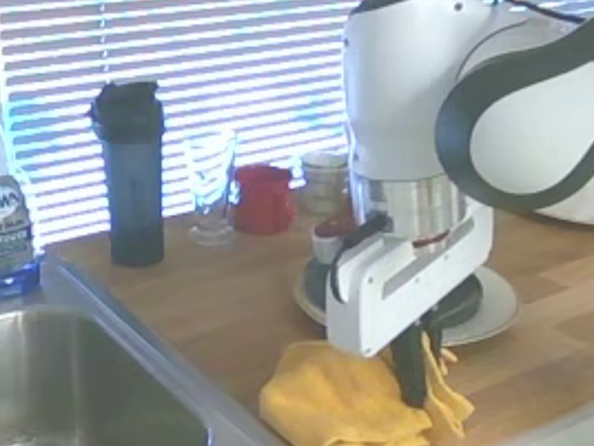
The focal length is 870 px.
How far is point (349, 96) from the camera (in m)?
0.648
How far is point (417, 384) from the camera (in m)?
0.763
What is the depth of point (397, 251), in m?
0.672
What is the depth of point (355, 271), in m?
0.649
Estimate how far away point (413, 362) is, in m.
0.749
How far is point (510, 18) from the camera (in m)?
0.604
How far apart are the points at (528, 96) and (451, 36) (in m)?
0.115
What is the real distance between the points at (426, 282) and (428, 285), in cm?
0.5
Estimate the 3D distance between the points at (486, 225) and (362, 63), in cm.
21.9
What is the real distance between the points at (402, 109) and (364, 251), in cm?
10.9
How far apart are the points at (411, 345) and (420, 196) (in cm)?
14.5
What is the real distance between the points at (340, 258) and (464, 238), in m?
0.157
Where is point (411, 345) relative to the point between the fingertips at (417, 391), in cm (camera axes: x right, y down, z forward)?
-1.7, -4.4, -4.3
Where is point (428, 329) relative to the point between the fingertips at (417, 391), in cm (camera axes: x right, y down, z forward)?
0.1, -5.7, -3.2
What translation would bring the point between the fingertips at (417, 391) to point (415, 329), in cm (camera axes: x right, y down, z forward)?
-1.5, -5.8, -4.8
